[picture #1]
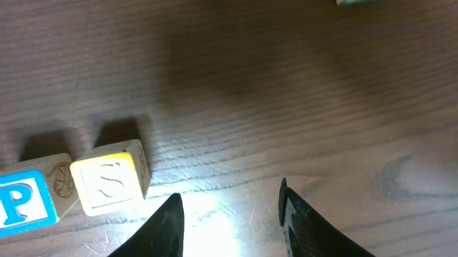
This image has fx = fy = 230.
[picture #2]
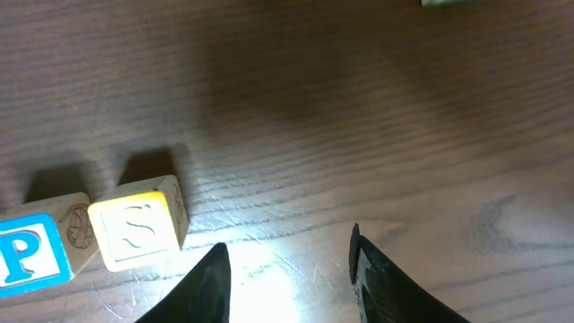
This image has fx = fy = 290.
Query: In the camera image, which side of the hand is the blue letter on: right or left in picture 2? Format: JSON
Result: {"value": "left"}
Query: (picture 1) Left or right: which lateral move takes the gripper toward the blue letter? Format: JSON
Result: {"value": "left"}
